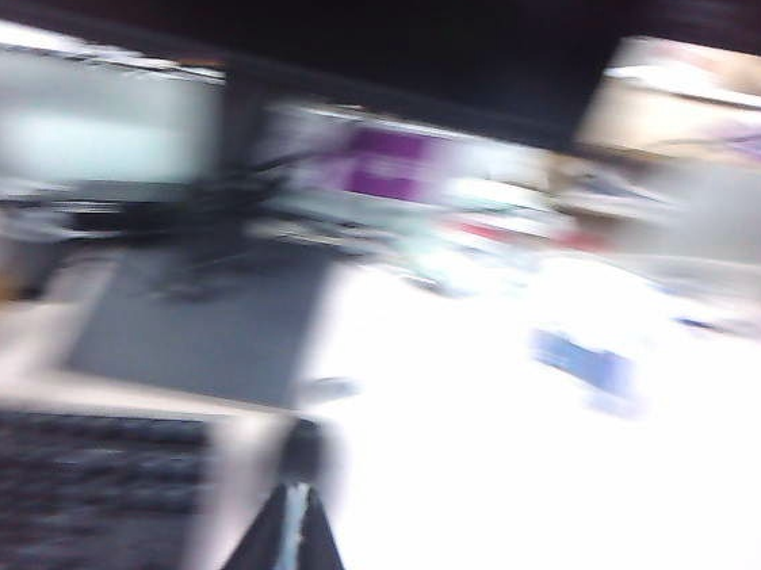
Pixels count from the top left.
Q: Where's the black keyboard at (16, 489) relative to the claw, left or right?
A: Left
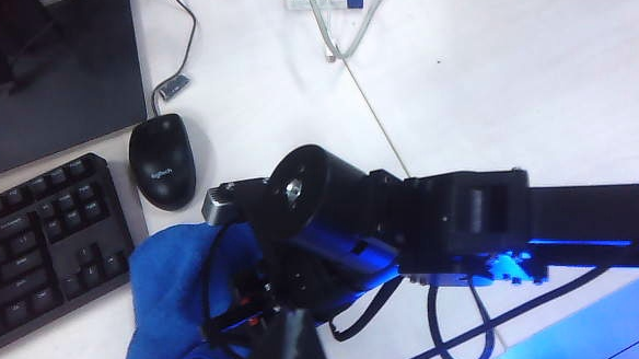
Q: Where's the bright blue terry rag at (169, 348) relative to the claw, left or right?
A: Left
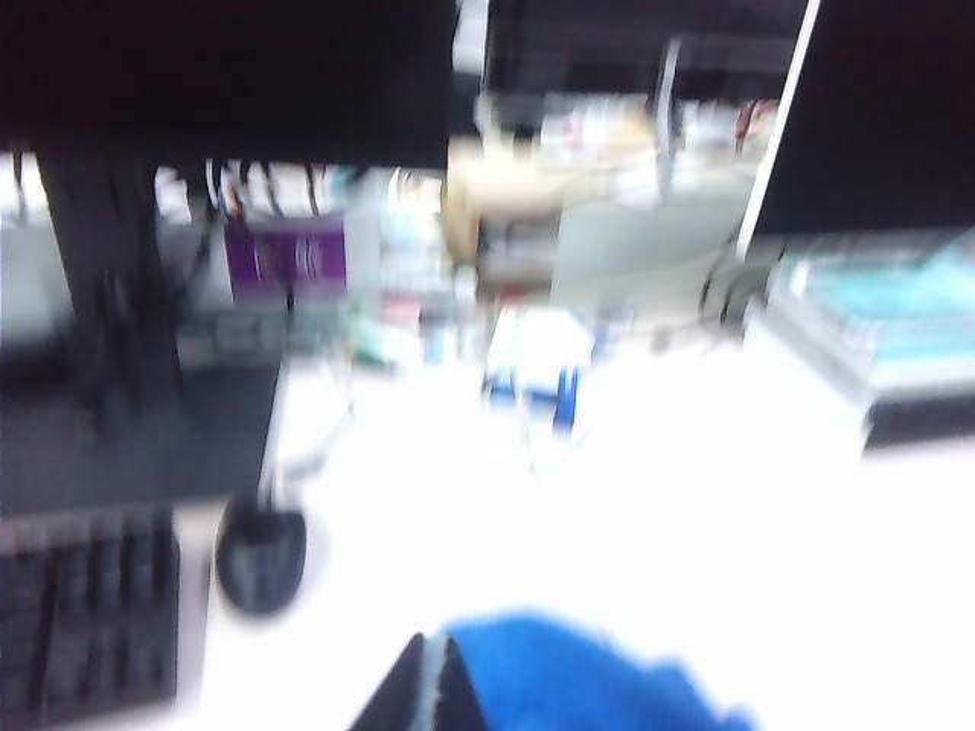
Q: Where's the black computer mouse at (262, 541) relative to the claw, left or right?
A: Left
